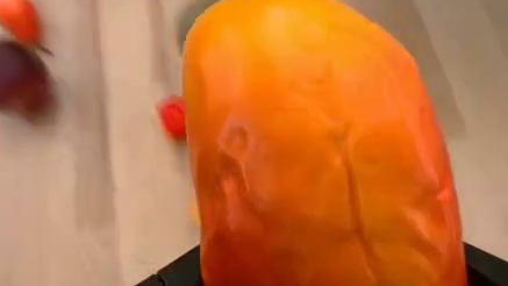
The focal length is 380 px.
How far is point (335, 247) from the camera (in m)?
0.060
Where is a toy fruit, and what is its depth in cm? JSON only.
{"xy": [333, 250], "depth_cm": 6.0}
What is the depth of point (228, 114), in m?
0.065
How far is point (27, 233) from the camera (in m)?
0.244
